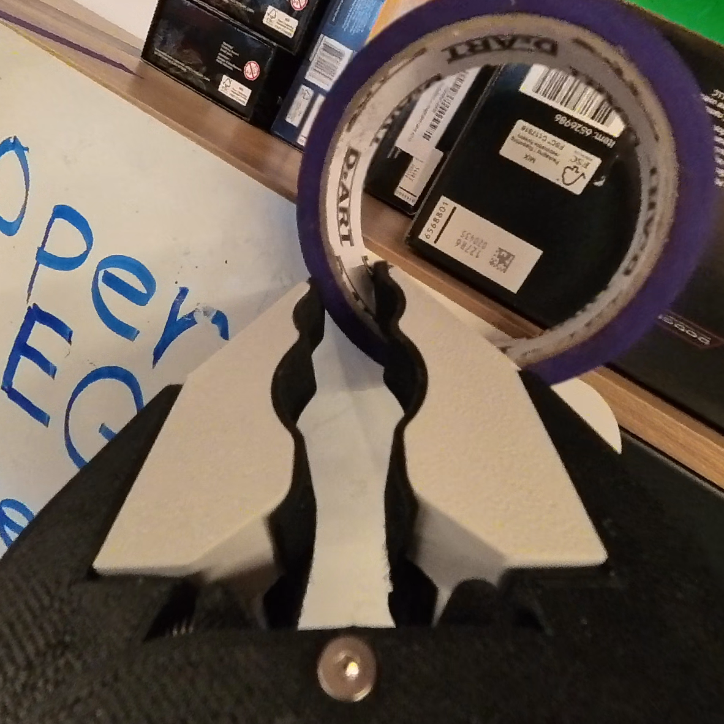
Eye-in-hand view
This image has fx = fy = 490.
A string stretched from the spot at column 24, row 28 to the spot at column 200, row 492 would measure 23.8 cm.
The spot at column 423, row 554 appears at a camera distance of 7.4 cm.
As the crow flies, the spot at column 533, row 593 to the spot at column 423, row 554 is 1.6 cm.
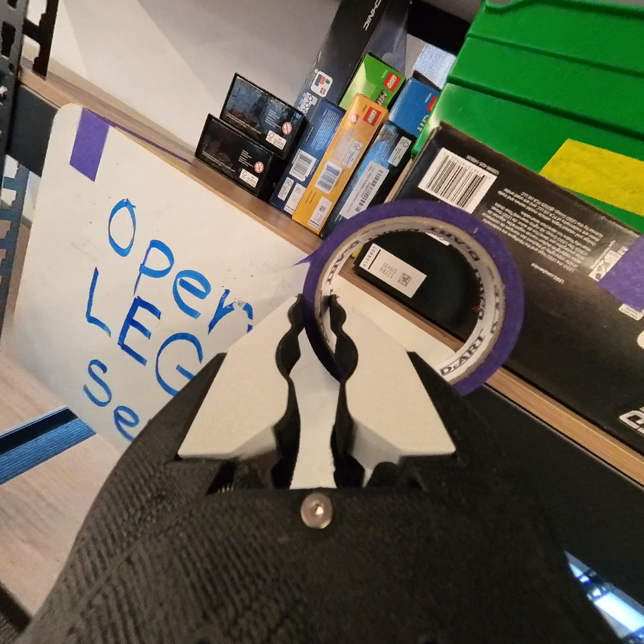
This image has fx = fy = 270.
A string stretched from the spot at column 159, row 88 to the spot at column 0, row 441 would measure 97.2 cm.
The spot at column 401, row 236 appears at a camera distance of 16.2 cm.
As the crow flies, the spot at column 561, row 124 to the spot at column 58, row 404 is 86.7 cm.
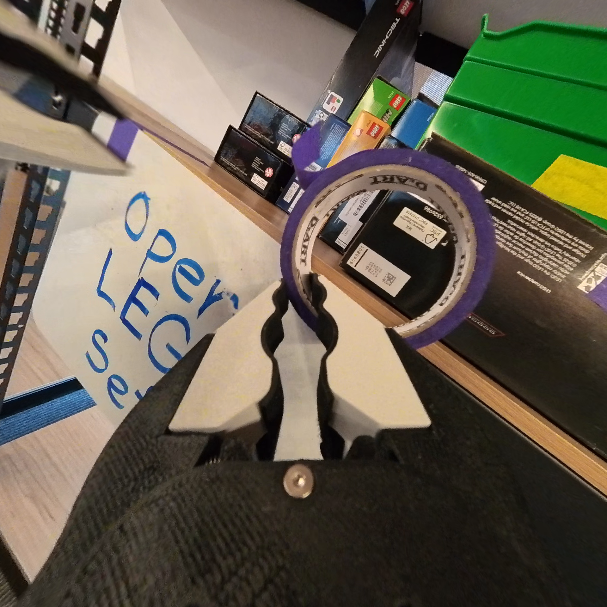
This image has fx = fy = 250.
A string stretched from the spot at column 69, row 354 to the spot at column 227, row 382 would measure 26.8 cm.
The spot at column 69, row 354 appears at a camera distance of 24.7 cm.
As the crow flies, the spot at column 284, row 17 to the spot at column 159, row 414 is 107.7 cm.
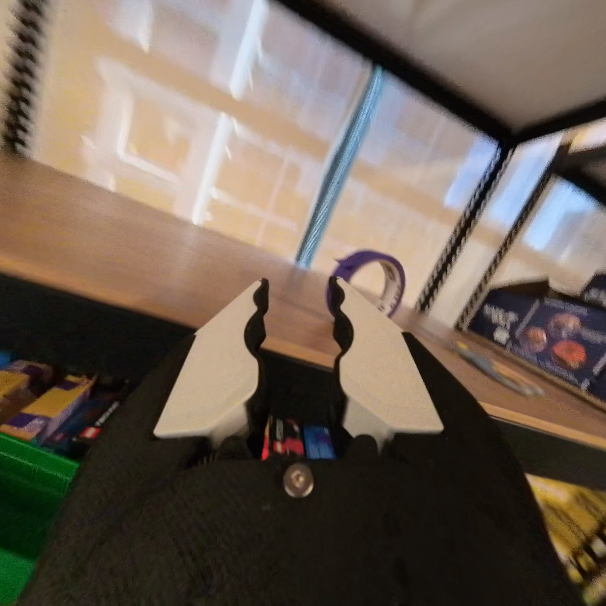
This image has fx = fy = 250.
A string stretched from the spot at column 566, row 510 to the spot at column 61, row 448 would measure 116.6 cm.
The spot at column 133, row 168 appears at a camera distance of 65.7 cm.
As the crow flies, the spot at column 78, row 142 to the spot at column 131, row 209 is 32.0 cm.
